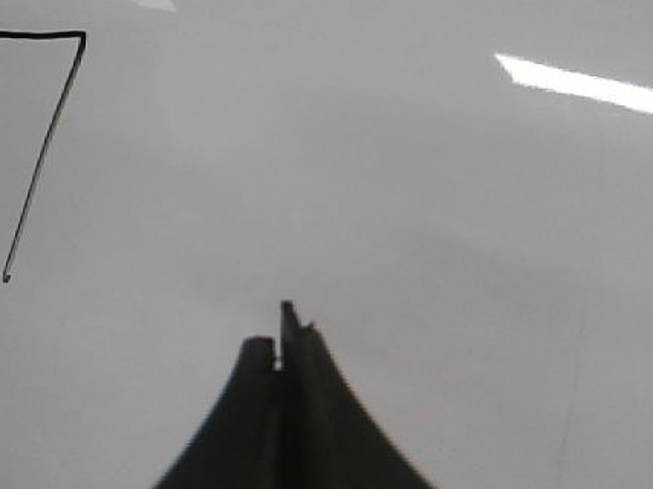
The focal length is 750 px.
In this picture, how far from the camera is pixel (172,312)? Approximately 14.9 in.
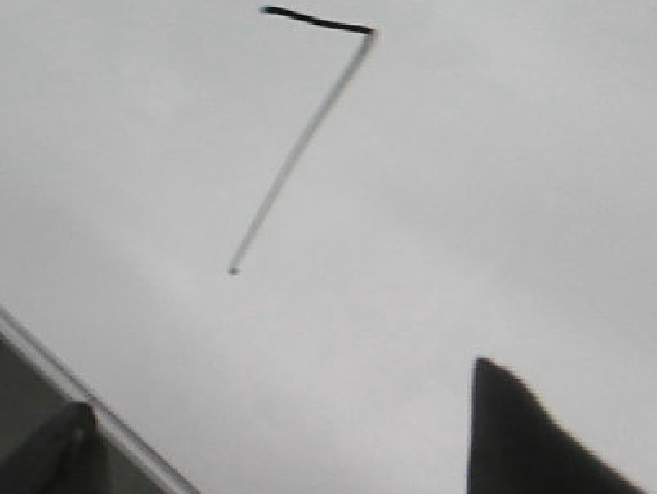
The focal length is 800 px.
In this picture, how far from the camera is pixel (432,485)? Approximately 14.7 in.
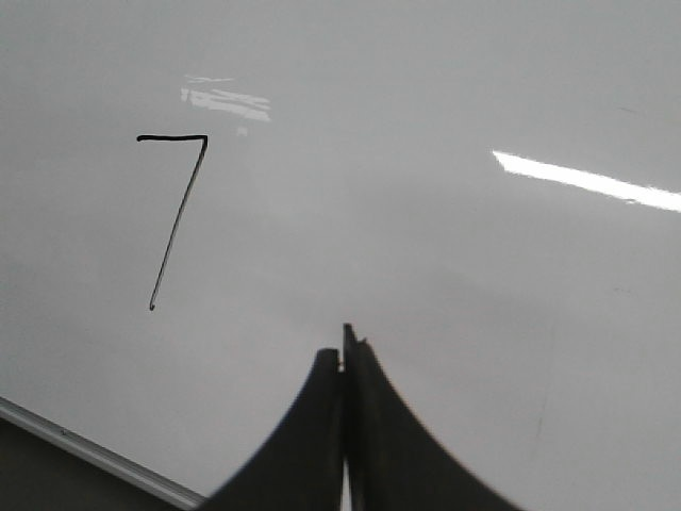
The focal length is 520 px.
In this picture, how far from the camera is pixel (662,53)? Approximately 11.5 in.
